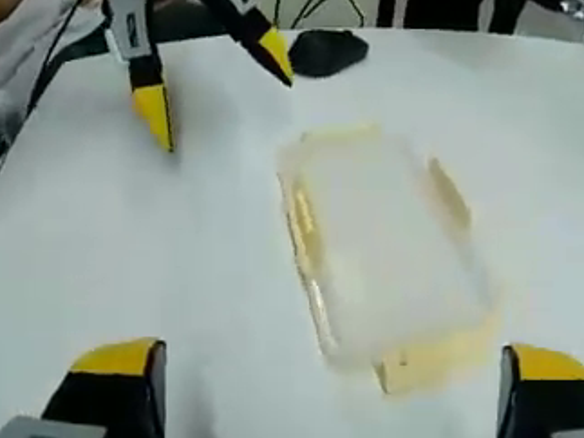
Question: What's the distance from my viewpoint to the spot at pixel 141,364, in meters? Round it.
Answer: Approx. 0.10 m.

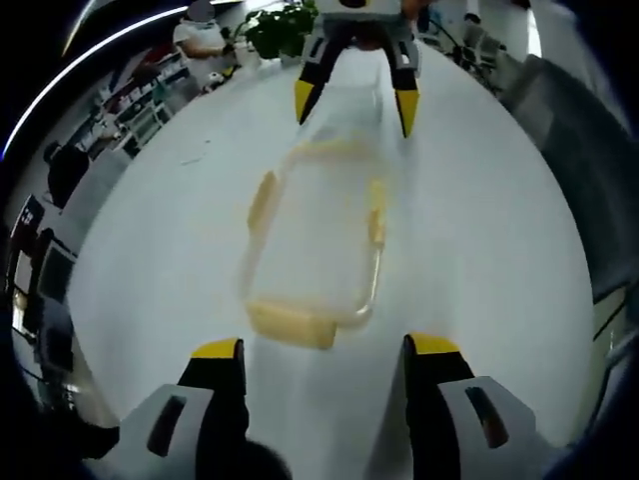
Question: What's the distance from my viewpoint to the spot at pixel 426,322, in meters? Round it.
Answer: Approx. 0.13 m.

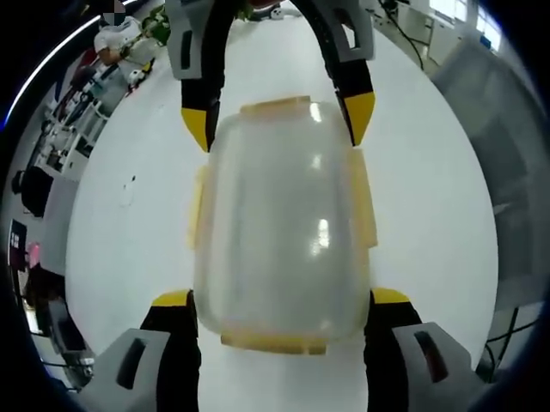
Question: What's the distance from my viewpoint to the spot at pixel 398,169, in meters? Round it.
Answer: Approx. 0.17 m.

